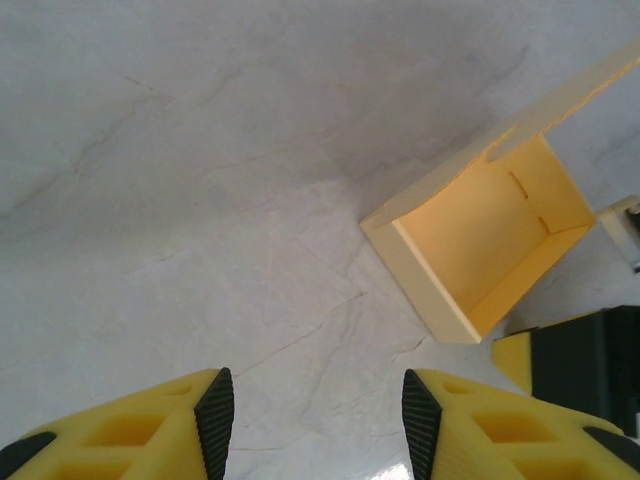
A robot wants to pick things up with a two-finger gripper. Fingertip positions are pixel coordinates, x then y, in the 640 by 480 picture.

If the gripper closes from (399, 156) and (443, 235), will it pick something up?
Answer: Yes

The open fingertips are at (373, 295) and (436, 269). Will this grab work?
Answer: Yes

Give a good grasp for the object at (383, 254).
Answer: [[371, 287], [426, 255]]

